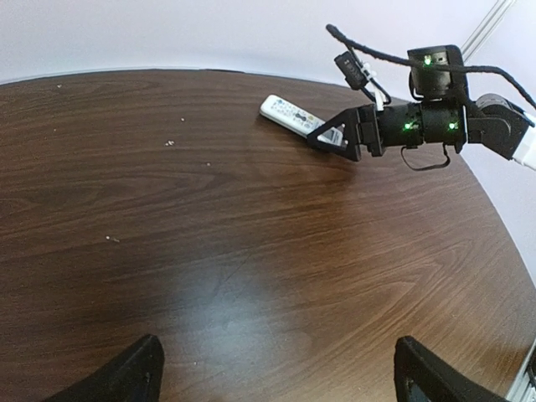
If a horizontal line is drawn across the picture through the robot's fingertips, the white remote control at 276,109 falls above it.
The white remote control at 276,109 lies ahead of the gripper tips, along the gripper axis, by 0.361 m.
